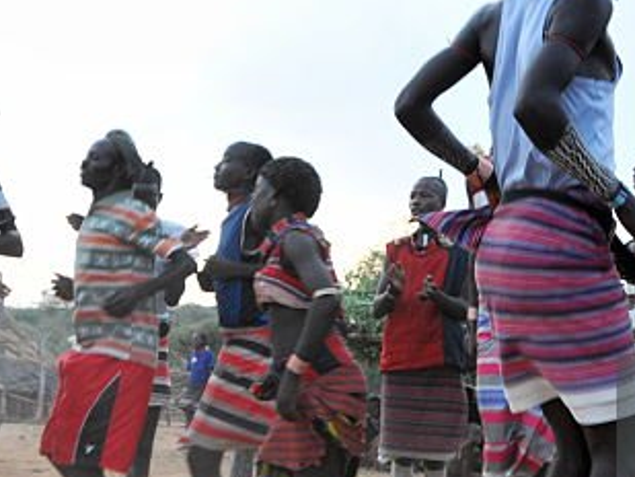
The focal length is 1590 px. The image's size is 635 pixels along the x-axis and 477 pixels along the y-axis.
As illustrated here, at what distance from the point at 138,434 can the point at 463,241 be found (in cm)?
409

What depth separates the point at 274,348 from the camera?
6.51 meters

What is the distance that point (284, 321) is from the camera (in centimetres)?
652

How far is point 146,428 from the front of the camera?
28.2 feet

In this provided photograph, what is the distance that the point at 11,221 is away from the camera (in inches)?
340

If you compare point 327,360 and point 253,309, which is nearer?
point 327,360

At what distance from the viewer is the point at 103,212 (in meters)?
8.38

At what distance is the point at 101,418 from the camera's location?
812 centimetres

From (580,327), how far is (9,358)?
18223 mm

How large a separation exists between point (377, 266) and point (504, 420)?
51.9 feet

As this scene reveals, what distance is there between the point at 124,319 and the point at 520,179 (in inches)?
171

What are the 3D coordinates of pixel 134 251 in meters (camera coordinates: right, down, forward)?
(-0.95, 0.07, 8.33)

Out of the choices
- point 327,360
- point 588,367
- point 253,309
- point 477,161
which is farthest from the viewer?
point 253,309

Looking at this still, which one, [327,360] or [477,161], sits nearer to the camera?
[477,161]

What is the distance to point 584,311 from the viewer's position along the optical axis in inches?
164

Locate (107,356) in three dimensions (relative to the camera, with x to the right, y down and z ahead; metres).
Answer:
(-1.08, 0.61, 8.27)

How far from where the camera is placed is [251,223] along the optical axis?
7054mm

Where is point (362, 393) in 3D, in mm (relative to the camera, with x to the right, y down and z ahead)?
(178, 608, 6191)

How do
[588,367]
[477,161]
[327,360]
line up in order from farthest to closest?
[327,360] → [477,161] → [588,367]

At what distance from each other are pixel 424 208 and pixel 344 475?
334 centimetres

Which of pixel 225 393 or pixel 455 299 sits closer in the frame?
pixel 225 393

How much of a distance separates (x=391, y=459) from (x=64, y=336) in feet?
92.6

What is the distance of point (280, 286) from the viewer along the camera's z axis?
6447 millimetres
